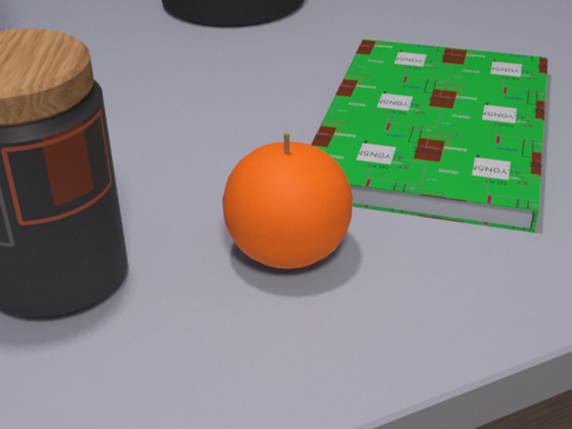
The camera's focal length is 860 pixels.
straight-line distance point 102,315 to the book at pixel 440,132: 222 mm
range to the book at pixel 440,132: 496 mm
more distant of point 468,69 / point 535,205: Point 468,69
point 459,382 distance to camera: 356 mm
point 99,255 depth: 382 mm
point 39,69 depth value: 339 mm
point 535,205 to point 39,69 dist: 249 mm
